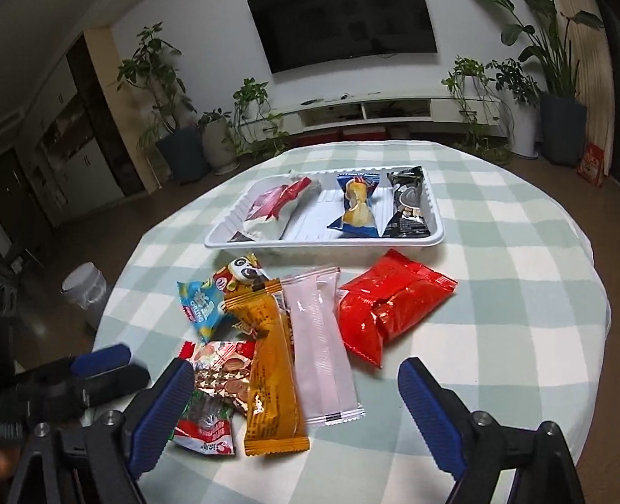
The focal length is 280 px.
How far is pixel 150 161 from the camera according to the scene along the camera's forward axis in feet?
8.910

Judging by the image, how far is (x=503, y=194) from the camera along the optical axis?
33.1 centimetres

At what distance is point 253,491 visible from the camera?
0.401 feet

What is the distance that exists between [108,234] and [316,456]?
2915 mm

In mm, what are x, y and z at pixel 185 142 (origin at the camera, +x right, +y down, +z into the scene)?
(-1129, -1047, 2259)

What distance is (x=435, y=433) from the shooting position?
0.070m

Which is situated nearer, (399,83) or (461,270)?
(461,270)

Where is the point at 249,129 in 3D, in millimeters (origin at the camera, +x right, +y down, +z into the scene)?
(-485, -1035, 2131)

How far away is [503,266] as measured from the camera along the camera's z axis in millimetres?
229

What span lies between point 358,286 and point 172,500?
0.711 feet

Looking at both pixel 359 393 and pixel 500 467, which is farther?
pixel 359 393

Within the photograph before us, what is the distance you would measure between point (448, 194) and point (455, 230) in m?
0.094

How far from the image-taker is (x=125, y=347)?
19.3 centimetres

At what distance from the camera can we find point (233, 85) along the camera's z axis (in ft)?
6.976

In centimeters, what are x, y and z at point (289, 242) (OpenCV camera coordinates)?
(-2.2, -1.0, 28.9)

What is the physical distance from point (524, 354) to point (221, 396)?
0.228 meters

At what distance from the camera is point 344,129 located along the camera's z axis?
2.052m

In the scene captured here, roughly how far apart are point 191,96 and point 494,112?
101.93 inches

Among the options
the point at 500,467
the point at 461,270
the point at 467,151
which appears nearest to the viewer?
the point at 500,467

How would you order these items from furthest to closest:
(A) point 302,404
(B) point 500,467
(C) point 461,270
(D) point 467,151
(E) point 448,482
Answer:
(D) point 467,151 → (C) point 461,270 → (A) point 302,404 → (E) point 448,482 → (B) point 500,467

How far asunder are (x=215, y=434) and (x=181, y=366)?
0.094 m

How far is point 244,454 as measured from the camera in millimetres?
146

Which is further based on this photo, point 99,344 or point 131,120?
point 131,120
